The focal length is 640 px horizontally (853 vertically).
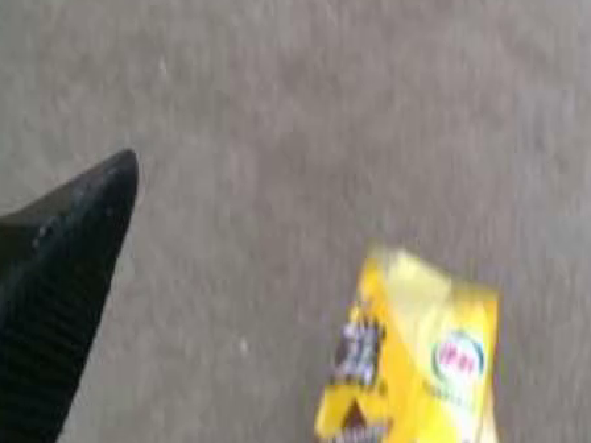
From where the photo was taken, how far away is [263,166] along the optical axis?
0.928ft

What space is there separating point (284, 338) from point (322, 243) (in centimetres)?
3.5

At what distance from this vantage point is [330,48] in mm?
312

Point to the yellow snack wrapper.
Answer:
[416,431]

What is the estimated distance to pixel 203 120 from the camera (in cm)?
28.7

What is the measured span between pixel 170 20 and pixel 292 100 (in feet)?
0.212

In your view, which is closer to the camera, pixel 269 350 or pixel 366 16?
pixel 269 350

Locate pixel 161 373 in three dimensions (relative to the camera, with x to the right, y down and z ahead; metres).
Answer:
(-0.048, 0.041, 0.246)

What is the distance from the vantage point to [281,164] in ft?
0.934

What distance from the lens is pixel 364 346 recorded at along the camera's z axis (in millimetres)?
235

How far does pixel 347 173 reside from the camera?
0.943ft

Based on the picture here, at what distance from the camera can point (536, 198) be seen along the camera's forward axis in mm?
296

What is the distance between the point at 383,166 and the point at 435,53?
0.062 metres

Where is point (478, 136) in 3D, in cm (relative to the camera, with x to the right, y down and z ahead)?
(8.9, -3.1, 30.4)

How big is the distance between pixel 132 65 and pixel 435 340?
0.162 m

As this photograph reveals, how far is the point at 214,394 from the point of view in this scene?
246mm
